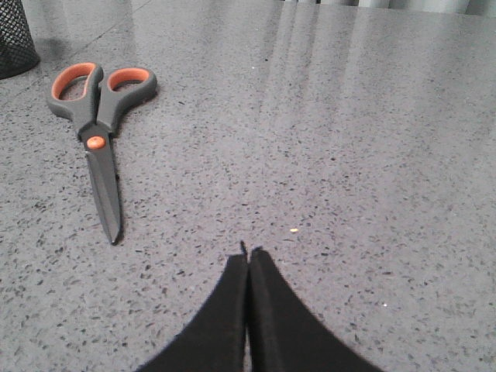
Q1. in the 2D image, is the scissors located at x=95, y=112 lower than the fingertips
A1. No

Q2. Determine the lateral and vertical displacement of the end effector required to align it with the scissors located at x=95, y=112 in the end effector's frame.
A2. Left 105 mm, up 21 mm

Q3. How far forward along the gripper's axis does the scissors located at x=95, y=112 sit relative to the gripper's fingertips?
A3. 165 mm

